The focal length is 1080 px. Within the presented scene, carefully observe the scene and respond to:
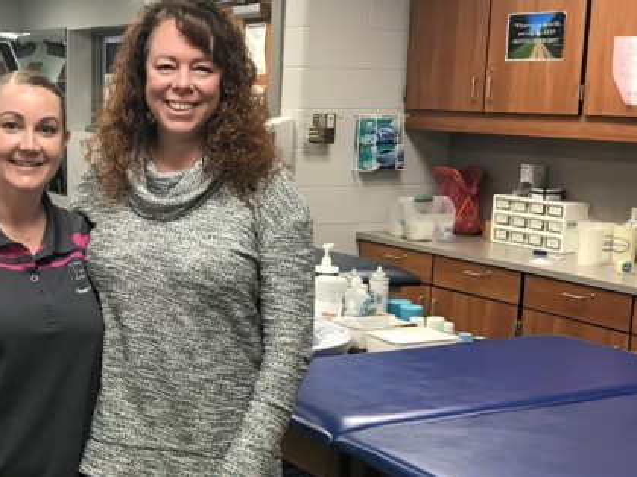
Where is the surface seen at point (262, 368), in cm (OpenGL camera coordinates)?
(-9, -21, -173)

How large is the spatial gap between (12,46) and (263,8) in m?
5.25

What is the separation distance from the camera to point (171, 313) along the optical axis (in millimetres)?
1685

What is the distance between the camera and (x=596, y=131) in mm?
4882

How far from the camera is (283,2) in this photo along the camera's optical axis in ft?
18.4

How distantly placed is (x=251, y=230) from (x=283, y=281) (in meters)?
0.10

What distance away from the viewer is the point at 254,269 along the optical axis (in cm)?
173

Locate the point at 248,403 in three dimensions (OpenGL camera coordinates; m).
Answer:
(-0.11, -0.26, -1.73)

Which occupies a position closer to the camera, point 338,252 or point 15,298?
point 15,298

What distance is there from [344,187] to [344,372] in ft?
11.1

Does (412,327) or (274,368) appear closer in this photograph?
(274,368)

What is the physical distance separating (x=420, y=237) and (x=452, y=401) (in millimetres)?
3430

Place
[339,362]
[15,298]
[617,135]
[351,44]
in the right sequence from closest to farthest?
1. [15,298]
2. [339,362]
3. [617,135]
4. [351,44]

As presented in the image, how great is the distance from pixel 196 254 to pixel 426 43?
4210 millimetres

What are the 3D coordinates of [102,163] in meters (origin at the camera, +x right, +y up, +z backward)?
(-0.36, 0.13, -1.82)

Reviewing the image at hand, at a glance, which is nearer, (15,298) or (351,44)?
(15,298)

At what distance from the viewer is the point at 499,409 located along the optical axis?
222 centimetres

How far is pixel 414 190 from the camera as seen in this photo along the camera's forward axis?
6.02 m

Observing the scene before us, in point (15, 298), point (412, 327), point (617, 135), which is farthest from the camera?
point (617, 135)

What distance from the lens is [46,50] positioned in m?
10.2

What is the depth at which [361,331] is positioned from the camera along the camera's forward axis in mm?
3159

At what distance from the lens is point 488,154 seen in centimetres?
596

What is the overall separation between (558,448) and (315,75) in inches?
151
